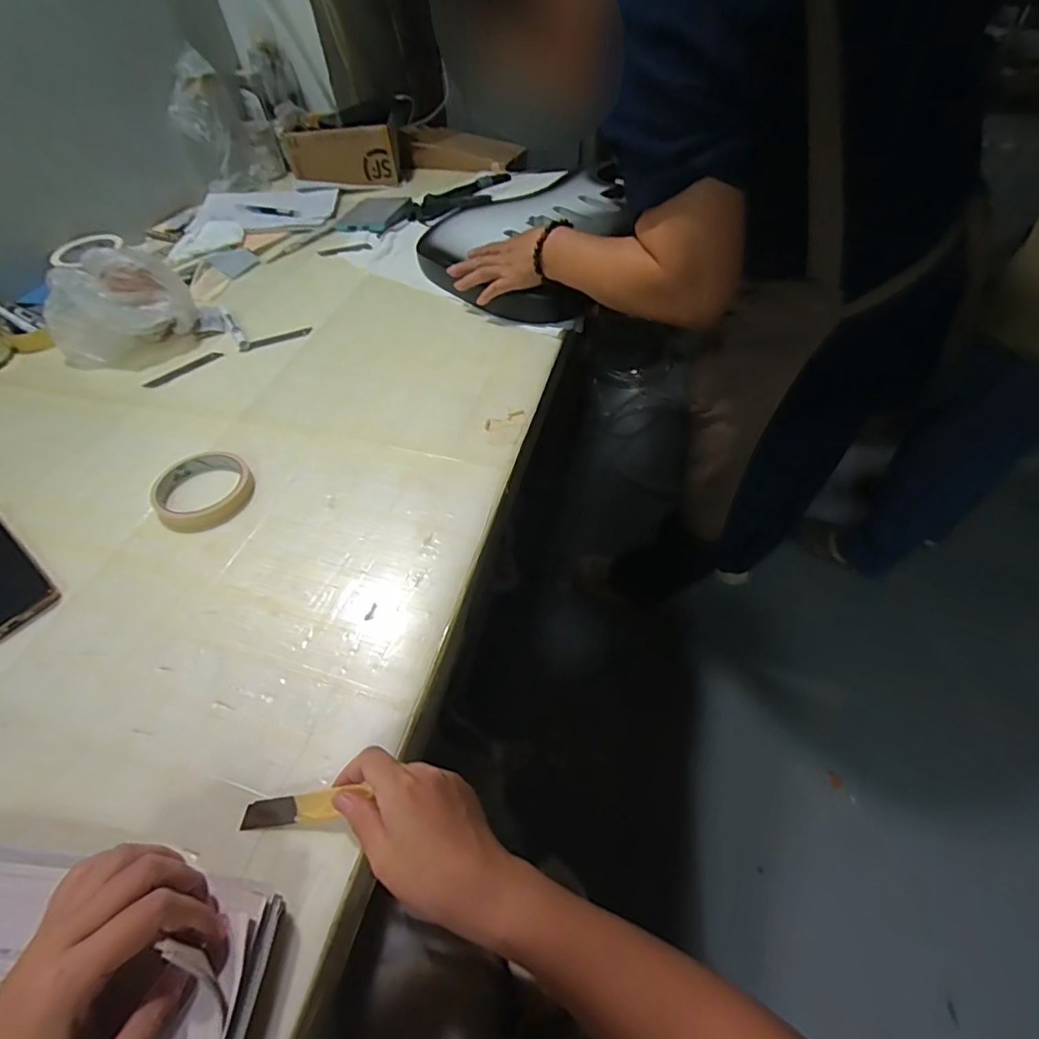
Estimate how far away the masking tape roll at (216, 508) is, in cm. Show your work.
Edges: (150, 492), (254, 492)
Actual span ~ 10.7 cm
Span in pixels = 254 - 150 = 104 px
Focal length ~ 520 px
Distance from the camera = focal length * actual span / span in pixels = 520 * 10.7 / 104 = 53.5 cm
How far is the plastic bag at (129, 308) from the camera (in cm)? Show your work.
Edges: (43, 308), (197, 308)
Actual span ~ 21.1 cm
Span in pixels = 197 - 43 = 154 px
Distance from the camera = focal length * actual span / span in pixels = 520 * 21.1 / 154 = 71.2 cm
